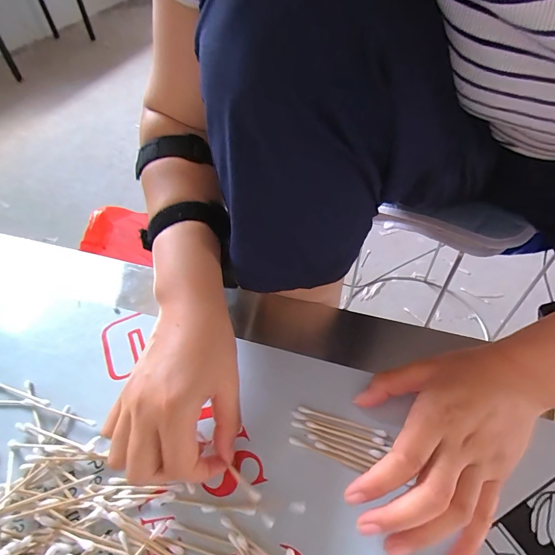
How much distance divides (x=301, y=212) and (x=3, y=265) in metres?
0.434

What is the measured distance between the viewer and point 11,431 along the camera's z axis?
272 millimetres

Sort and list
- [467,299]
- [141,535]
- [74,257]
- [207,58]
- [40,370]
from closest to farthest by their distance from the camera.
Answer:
[207,58] → [141,535] → [40,370] → [74,257] → [467,299]

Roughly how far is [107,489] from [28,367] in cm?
15.1

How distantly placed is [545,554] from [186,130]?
414mm

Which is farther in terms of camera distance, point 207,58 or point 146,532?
point 146,532

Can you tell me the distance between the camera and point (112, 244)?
2.150 ft

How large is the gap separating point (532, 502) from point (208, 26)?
36.2 centimetres

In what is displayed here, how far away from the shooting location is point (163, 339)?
0.241 meters

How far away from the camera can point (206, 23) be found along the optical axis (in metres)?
0.190

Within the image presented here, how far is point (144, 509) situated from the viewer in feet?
0.775

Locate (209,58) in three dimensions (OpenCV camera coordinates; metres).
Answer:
(-0.038, -0.121, 0.194)

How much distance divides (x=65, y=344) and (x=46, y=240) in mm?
1085

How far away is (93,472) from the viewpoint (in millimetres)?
256

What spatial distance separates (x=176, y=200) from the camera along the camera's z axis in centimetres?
29.7

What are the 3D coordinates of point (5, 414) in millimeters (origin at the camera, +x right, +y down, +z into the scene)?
(-234, 118, 283)

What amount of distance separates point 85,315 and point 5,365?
8.3 cm

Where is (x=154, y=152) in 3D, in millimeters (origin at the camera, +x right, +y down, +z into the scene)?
(-112, -114, 313)

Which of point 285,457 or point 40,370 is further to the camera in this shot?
point 40,370

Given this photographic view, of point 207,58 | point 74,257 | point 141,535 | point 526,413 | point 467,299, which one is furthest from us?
point 467,299

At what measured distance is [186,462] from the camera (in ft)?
0.694

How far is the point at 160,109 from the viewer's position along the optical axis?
0.314m

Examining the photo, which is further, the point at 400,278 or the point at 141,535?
the point at 400,278
